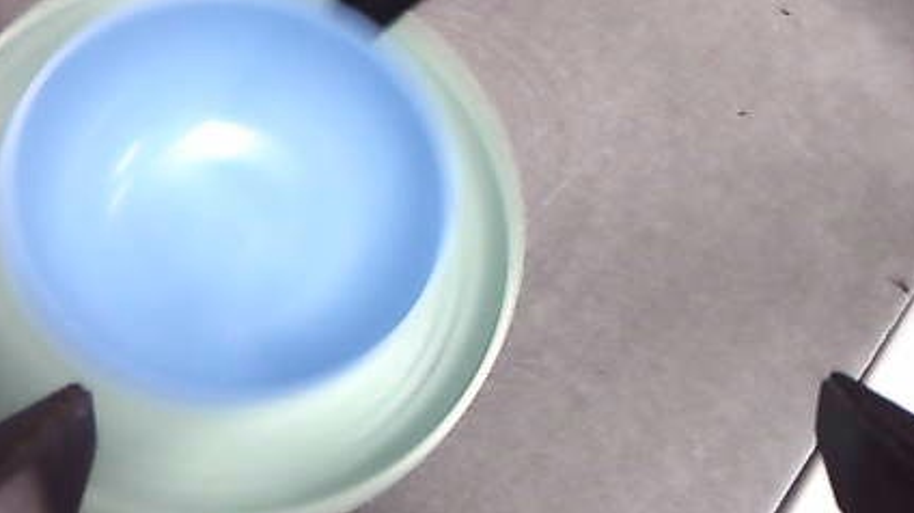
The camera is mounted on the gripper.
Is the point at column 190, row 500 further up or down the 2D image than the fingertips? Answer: down
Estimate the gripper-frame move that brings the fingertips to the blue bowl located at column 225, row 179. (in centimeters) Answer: 7.8cm left / 4.4cm down / 19.6cm forward
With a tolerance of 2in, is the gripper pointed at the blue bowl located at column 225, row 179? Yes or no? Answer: no
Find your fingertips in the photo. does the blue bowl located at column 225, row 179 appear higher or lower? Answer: higher
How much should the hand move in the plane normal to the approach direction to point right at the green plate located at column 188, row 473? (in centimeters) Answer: 7.8cm left / 10.6cm down
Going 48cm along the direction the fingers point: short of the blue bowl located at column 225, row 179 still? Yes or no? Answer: no
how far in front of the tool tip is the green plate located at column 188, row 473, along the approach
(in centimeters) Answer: 12.5cm
